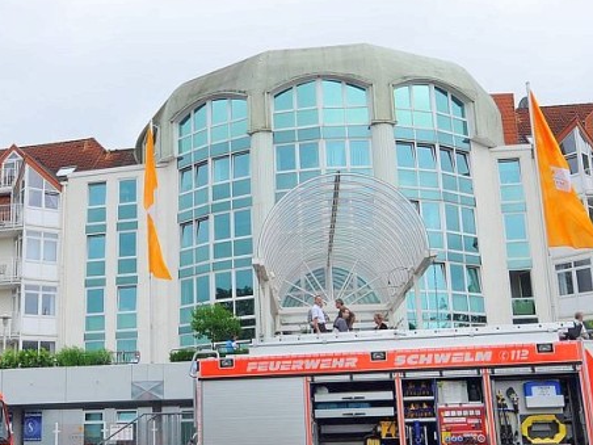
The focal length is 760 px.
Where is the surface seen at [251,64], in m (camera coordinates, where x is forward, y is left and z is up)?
(34.29, 2.05, 6.97)

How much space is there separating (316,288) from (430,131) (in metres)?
14.3

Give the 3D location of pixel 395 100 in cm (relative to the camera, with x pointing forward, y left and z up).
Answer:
(3373, -420, 521)

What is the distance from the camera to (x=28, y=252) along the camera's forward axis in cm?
3532

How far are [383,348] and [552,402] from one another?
7.35 ft

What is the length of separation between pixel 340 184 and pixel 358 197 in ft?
2.13

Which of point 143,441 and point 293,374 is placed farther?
point 143,441

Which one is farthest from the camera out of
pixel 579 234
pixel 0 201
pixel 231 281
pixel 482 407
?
pixel 0 201

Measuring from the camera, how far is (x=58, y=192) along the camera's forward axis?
121ft

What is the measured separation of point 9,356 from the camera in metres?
25.7

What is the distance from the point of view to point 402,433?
9.99 metres

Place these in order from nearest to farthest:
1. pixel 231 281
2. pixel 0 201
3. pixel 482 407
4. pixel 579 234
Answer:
pixel 482 407
pixel 579 234
pixel 231 281
pixel 0 201

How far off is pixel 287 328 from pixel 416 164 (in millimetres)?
16209

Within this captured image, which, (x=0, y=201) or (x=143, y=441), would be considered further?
(x=0, y=201)

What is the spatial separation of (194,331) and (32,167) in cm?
1448

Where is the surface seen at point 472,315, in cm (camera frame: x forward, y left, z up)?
(3207, -724, -387)

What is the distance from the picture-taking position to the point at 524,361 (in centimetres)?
1008

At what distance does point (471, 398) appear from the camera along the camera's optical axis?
33.1 ft

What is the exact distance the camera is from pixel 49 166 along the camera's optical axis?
4031cm

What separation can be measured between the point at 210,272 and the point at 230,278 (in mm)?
1090

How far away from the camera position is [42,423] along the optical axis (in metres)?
25.3

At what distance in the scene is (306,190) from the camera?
1738 centimetres
